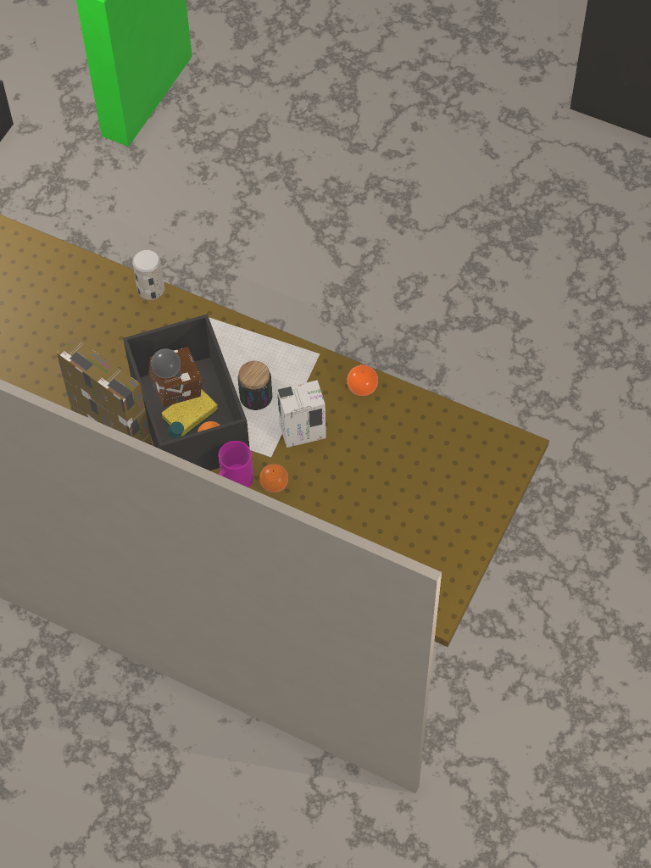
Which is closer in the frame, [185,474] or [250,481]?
[185,474]

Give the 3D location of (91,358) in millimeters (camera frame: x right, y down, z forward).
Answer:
(-509, -165, 3814)

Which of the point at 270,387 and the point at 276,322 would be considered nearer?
the point at 270,387

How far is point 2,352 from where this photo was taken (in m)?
4.167

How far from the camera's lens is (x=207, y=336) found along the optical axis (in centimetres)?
407.3

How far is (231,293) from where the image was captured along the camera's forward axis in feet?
16.352

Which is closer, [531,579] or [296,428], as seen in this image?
[296,428]

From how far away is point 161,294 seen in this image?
4.236 metres

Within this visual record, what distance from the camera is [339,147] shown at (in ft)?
17.216

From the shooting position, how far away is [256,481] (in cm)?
398.4

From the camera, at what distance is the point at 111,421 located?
3905 mm

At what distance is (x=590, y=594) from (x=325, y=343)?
1.028 meters

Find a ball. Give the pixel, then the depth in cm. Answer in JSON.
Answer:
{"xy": [165, 363], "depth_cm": 393.5}

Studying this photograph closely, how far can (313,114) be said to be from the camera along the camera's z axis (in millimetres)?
5313

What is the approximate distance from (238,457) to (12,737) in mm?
967

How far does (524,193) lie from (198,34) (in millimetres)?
1167

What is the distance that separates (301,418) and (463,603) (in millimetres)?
547

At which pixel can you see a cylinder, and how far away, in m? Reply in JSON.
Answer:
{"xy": [175, 430], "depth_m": 3.984}

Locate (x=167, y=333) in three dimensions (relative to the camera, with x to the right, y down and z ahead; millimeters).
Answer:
(-361, -229, 4007)
